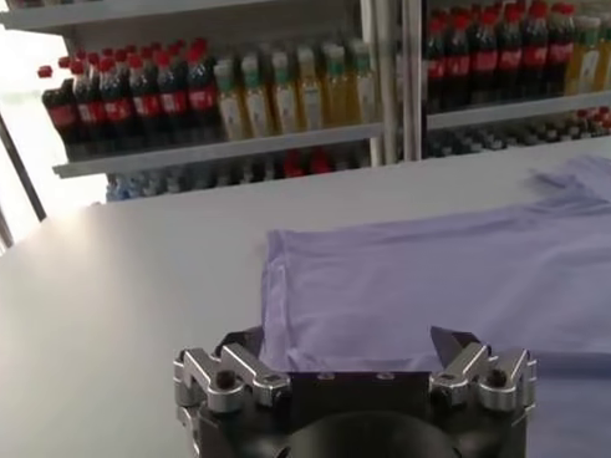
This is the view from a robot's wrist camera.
Question: The surface at x=559, y=398 to the surface at x=381, y=36, how far? Report lengths in mm. Digits only.
Answer: 1002

Question: How much farther away does the surface at x=381, y=36 sit than the surface at x=174, y=274? Report lengths in mm. Digits only.
Answer: 616

Question: Looking at this photo, what's the depth of the surface at x=411, y=354? Report lengths in mm. Digits only.
Answer: 283

Question: Does the surface at x=449, y=105 sit beyond the 2000 mm mark from the camera? Answer yes or no.
Answer: no

Question: depth from camera for the surface at x=606, y=284
Report lengths in mm. Digits only.
Answer: 331

Question: distance from camera to the surface at x=559, y=398? Report lengths in mm. Digits only.
Answer: 232

